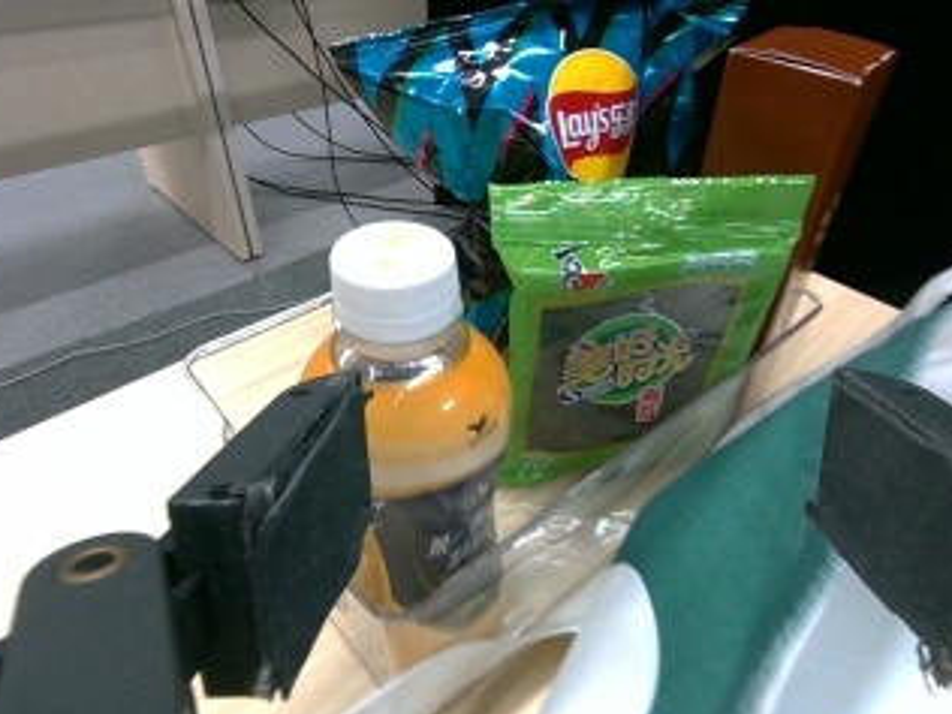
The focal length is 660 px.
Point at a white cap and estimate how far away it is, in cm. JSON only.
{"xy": [393, 260], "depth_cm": 15.3}
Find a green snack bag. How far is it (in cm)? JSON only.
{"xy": [646, 260], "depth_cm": 23.0}
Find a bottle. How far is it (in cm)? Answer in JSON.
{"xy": [426, 366], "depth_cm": 16.2}
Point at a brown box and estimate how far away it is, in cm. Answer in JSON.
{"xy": [805, 73], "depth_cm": 22.7}
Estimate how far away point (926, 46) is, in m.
0.878
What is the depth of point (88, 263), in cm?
156.9
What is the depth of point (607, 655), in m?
0.166
